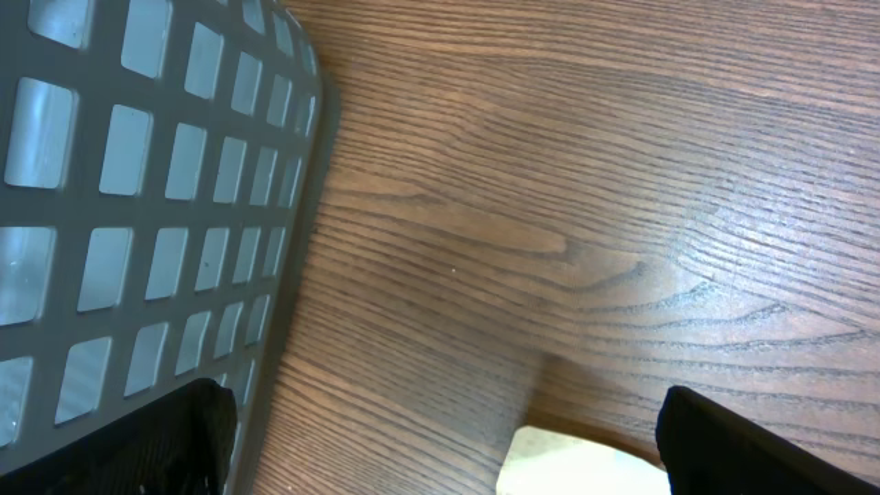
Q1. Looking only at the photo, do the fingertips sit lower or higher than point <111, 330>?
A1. lower

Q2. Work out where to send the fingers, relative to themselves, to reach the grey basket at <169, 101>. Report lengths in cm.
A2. left by 8.5 cm / up by 5.3 cm / forward by 7.4 cm

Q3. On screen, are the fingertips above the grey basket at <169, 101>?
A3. no

